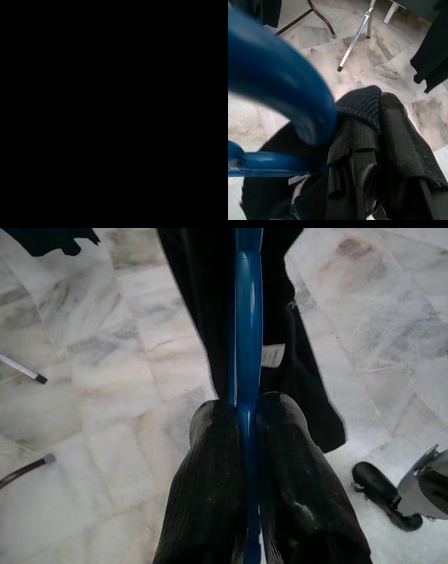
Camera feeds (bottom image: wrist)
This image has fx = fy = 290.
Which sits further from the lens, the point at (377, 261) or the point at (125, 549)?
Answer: Looks like the point at (377, 261).
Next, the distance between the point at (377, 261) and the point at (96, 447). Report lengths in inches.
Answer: Approximately 44.2 inches.
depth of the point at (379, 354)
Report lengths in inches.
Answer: Depth: 33.9 inches.
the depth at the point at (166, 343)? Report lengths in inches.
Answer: That's 37.7 inches.
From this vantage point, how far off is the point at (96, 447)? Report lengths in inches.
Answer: Roughly 34.4 inches from the viewpoint.
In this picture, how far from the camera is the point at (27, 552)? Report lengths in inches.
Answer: 32.1 inches, roughly.
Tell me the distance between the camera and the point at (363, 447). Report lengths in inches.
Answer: That's 30.3 inches.
